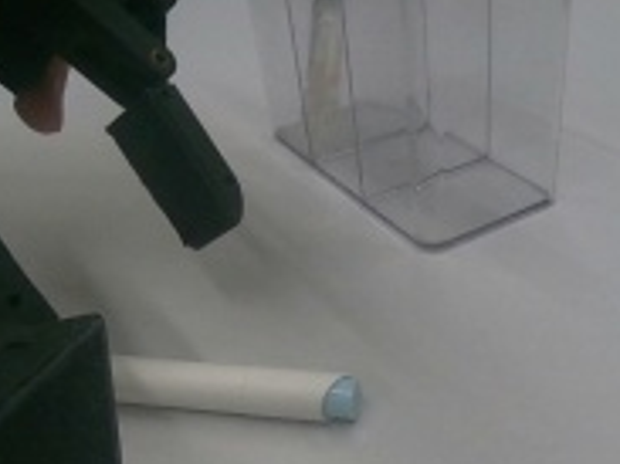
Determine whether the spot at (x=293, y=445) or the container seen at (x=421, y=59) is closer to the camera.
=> The spot at (x=293, y=445) is the nearer one.
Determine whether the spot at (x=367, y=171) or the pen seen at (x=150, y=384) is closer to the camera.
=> The pen seen at (x=150, y=384) is the nearer one.
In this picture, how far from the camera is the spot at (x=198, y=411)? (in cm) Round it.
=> Somewhere near 20 cm.
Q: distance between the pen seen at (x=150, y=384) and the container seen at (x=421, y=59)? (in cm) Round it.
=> I'd say 12 cm.
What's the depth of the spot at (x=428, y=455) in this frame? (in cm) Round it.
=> It's about 17 cm away.
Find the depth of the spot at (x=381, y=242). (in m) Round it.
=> It's 0.26 m away.
